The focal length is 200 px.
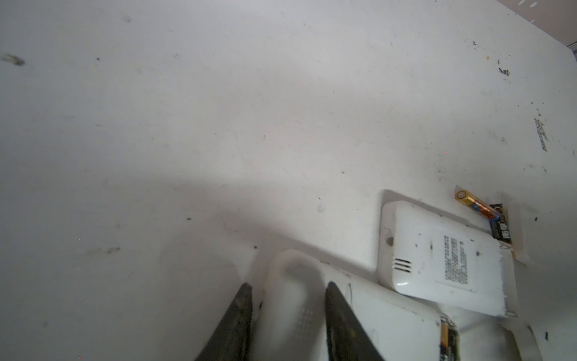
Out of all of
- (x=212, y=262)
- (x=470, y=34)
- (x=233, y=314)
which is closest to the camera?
(x=233, y=314)

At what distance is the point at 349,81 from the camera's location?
0.514 feet

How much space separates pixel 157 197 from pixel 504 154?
32.5 centimetres

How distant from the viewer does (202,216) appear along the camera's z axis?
0.099 meters

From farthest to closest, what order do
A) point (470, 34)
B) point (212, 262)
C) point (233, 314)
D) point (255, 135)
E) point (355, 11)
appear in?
point (470, 34) → point (355, 11) → point (255, 135) → point (212, 262) → point (233, 314)

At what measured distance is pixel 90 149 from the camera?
0.291ft

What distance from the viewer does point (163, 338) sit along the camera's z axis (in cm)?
8.5

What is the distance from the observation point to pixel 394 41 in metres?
0.193

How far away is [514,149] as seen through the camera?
0.232m

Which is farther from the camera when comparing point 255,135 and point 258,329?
point 255,135

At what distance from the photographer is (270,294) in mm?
94

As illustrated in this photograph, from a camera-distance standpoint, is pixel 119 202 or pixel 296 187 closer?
pixel 119 202

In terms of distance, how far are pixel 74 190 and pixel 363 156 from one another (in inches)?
6.10

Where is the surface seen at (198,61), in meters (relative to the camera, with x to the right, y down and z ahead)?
(-0.051, -0.061, 0.116)

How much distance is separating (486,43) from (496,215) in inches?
9.44

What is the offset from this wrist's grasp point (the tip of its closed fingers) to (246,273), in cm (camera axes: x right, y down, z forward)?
(-2.0, -0.5, 0.8)

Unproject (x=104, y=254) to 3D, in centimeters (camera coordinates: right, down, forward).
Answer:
(-7.5, 3.0, 8.3)

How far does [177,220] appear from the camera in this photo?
95 mm

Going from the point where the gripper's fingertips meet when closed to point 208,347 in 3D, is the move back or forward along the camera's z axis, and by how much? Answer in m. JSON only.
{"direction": "back", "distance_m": 0.033}

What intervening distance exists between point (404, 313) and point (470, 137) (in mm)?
184

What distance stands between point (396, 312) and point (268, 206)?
8.7cm

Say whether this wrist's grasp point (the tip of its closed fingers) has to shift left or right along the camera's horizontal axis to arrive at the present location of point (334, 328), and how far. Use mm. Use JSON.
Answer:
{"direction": "right", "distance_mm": 19}

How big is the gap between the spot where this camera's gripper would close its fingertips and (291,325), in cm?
1.2

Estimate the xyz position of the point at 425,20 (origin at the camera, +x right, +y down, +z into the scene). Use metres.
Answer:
(0.154, -0.162, 0.225)

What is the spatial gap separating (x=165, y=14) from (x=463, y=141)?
0.260 meters

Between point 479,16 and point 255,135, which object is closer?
point 255,135

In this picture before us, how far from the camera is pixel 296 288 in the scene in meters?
0.094
